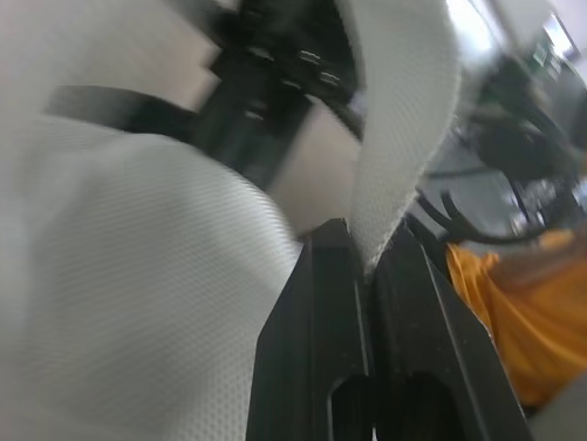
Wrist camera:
How far does the camera sit from the point at 342,76? Give it in inches.
Approximately 5.6 inches.

distance camera the point at 514,310
Give it in inches.
Approximately 35.0 inches.

What's the z-distance of the point at 189,233 from the camera? Give it in inches.
Approximately 4.4 inches.

